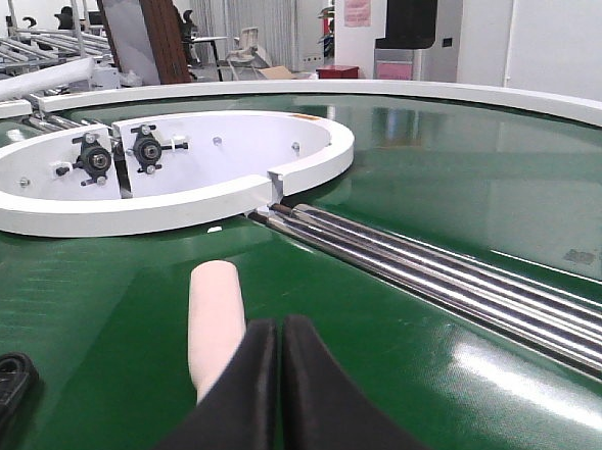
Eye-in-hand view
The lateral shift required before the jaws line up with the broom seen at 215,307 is 3.9 cm to the left.
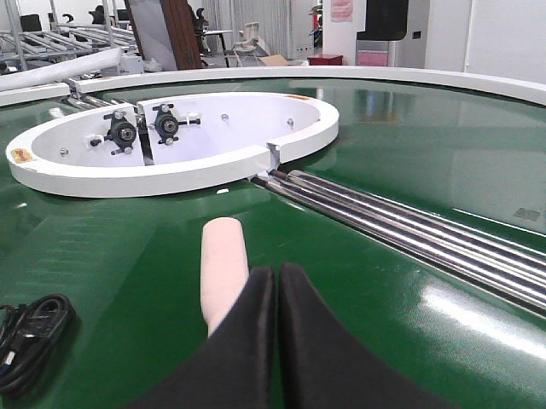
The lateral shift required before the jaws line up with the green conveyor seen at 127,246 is 16.4 cm to the left.
